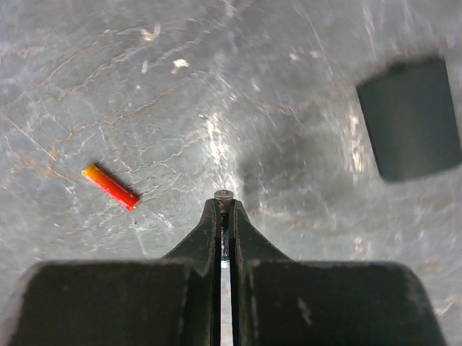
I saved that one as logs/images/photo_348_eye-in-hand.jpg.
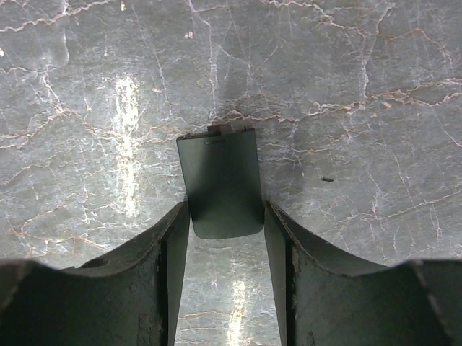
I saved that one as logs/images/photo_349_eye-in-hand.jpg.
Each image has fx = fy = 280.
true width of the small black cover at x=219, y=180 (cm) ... 3.7
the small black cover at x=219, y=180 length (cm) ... 5.9
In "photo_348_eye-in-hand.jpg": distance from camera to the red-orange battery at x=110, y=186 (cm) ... 19.3
